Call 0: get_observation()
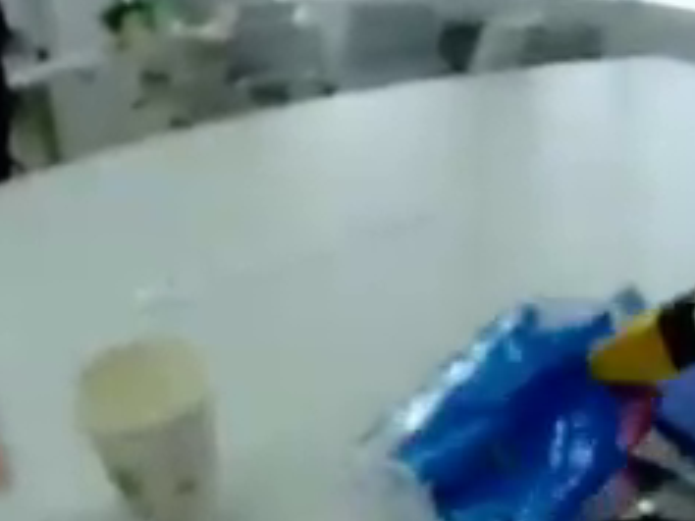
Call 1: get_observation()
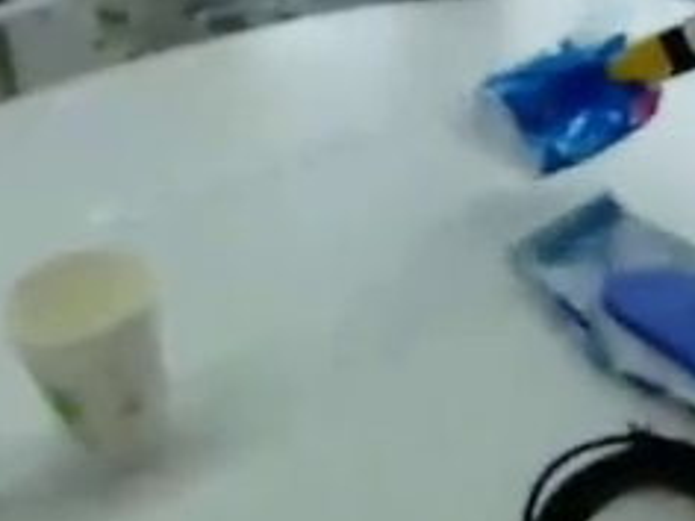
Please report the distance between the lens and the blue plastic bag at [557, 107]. 34.9 cm
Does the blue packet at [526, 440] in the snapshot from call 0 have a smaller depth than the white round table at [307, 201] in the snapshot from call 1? Yes
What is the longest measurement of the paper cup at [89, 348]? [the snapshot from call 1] 9.2 cm
